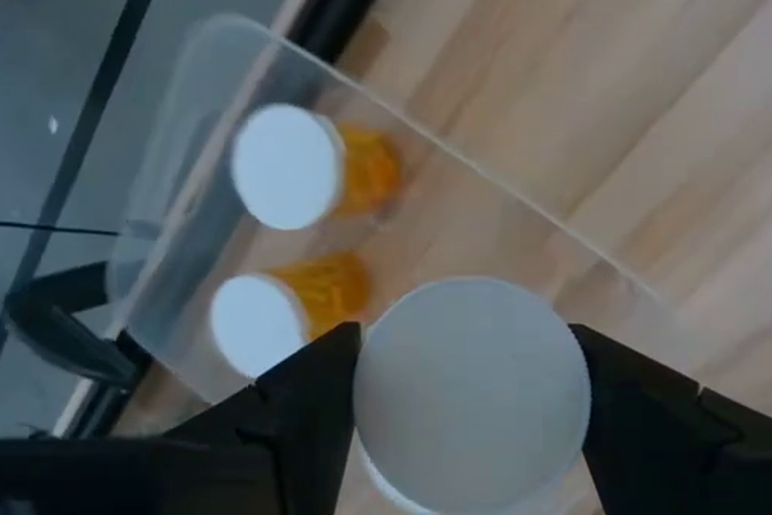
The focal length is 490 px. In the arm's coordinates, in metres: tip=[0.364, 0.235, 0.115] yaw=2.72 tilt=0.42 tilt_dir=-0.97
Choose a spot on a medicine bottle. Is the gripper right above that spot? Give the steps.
Medicine bottle: pixel (468, 387)
Spot straight below the gripper: (467, 352)
Error right in the picture ≈ 0.007 m
Error up in the picture ≈ 0.001 m
Picture right, in the arm's axes = (cos(yaw), sin(yaw)) = (cos(2.72), sin(2.72)) = (-0.912, 0.409)
Picture up, in the arm's axes = (-sin(yaw), cos(yaw)) = (-0.409, -0.912)
Move = error right · picture right + error up · picture up = 0.007 · (-0.912, 0.409) + 0.001 · (-0.409, -0.912) = (-0.007, 0.002) m
New position = tip + move = (0.364, 0.235) + (-0.007, 0.002) = (0.357, 0.237) m
Distance to move = √((-0.007)² + 0.002²) = 0.007 m
Lined up (within 0.02 m)? 0.007 < 0.02, so yes
